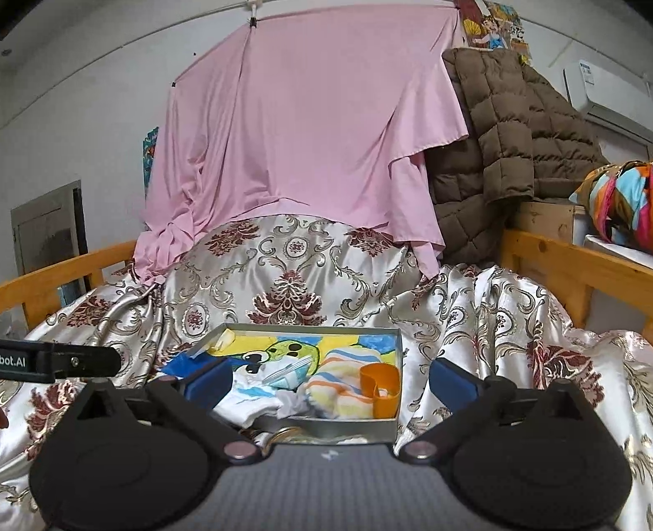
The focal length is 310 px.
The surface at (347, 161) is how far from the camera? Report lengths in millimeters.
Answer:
about 1084 mm
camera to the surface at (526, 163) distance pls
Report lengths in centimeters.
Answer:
about 53.5 cm
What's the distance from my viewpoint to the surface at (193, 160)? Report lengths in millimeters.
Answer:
about 1142 mm
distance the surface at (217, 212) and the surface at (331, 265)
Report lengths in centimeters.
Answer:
about 63.0 cm
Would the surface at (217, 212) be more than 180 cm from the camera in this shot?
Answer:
nope
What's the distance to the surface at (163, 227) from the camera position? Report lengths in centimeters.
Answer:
about 102.4 cm
